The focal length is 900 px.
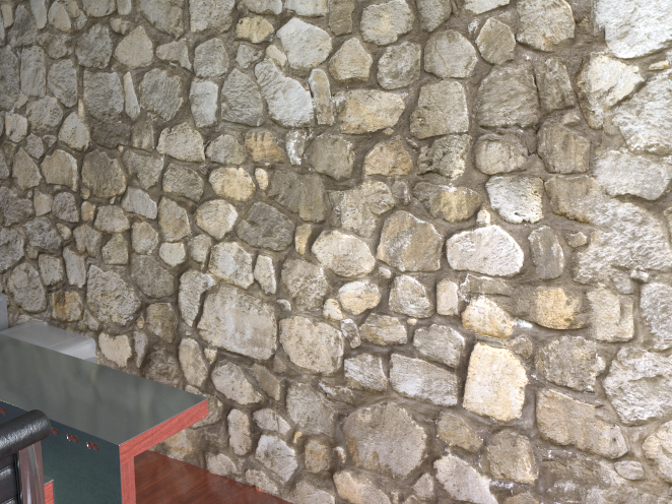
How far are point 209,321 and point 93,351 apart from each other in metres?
0.62

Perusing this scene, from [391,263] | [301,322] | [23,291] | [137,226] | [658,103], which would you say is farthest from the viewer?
[23,291]

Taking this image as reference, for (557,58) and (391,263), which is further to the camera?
(391,263)

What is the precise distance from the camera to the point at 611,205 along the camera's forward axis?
2.25 m

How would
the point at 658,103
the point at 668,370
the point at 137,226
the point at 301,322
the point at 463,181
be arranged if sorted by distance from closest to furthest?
the point at 658,103 < the point at 668,370 < the point at 463,181 < the point at 301,322 < the point at 137,226

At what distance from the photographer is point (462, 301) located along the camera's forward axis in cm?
253

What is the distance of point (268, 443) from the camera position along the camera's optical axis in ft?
9.96

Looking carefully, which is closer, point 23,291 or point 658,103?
point 658,103

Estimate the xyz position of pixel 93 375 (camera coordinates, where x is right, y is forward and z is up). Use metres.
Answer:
(-0.57, 2.13, -0.29)

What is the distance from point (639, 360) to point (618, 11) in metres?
0.84

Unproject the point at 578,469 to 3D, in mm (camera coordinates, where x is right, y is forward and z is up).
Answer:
(621, 2465, -555)

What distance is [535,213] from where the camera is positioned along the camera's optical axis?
2.36m

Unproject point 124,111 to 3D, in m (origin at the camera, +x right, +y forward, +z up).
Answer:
(-0.75, 3.10, 0.49)

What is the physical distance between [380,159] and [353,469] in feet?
3.19

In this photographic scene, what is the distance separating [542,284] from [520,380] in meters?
0.28

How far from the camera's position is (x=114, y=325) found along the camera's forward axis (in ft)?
11.0

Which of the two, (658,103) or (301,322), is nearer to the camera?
(658,103)

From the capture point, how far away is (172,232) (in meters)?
3.08

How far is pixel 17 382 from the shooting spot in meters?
2.08

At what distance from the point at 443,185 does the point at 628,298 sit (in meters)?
0.54

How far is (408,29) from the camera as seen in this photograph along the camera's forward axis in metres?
2.44

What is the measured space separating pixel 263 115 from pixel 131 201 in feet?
2.23

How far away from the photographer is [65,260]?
3425 millimetres
